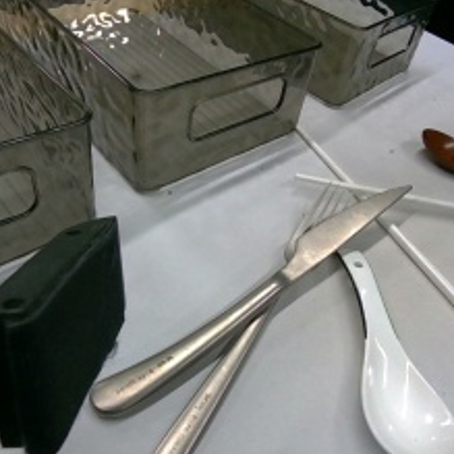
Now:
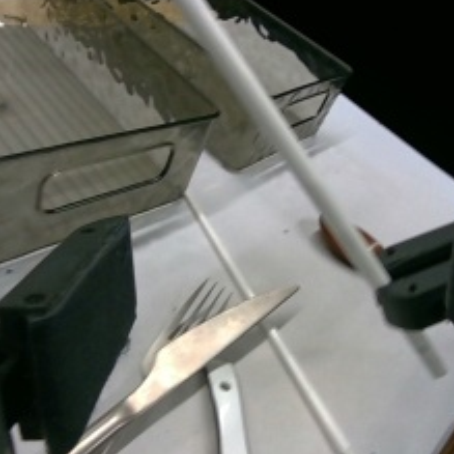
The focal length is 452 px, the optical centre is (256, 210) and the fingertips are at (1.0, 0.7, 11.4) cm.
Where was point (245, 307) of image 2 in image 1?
[367, 204]
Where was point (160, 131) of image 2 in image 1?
[275, 63]
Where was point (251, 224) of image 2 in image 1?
[359, 148]
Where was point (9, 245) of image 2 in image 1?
[170, 170]
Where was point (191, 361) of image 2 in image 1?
[327, 245]
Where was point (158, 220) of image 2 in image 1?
[277, 150]
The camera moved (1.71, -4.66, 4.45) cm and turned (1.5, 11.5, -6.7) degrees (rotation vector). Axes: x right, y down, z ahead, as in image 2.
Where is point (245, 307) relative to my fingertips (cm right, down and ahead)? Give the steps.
Same point in image 1: (367, 204)
Lens distortion: small
Without the rotation = (367, 204) rotated by (-1.5, -11.5, 6.7) degrees = (274, 223)
Disparity in y = 223 - 307 = -84 px
Pixels from centre = 223 - 210 = 13 px
Depth = (focal length · move down - pixels from centre · move ahead) / disparity = (452 · (-4.66) - 13 · 4.45) / (-84) = (-2106.32 - 57.85) / (-84) = -2164.17 / (-84) = 25.8 cm
Right of the camera = (x - centre x) · depth / focal length = (245 - 256) · 25.8 / 452 = -0.6 cm
Down from the camera = (y - centre y) · depth / focal length = (307 - 210) · 25.8 / 452 = 5.5 cm
Offset = (right, down, depth) - fingertips = (-0.6, 5.5, 25.8) - (1.0, 0.7, 11.4) = (-1.6, 4.8, 14.4) cm
Between the fingers? no
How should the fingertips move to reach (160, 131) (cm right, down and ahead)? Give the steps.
Same point in image 1: (275, 63)
Lens distortion: small
Without the rotation = (275, 63) rotated by (-1.5, -11.5, 6.7) degrees = (201, 73)
Disparity in y = 73 - 131 = -58 px
Pixels from centre = 73 - 210 = -137 px
Depth = (focal length · move down - pixels from centre · move ahead) / disparity = (452 · (-4.66) - (-137) · 4.45) / (-58) = (-2106.32 - (-609.65)) / (-58) = -1496.67 / (-58) = 25.8 cm
Right of the camera = (x - centre x) · depth / focal length = (160 - 256) · 25.8 / 452 = -5.5 cm
Down from the camera = (y - centre y) · depth / focal length = (131 - 210) · 25.8 / 452 = -4.5 cm
Offset = (right, down, depth) - fingertips = (-5.5, -4.5, 25.8) - (1.0, 0.7, 11.4) = (-6.5, -5.2, 14.4) cm
Between the fingers? no
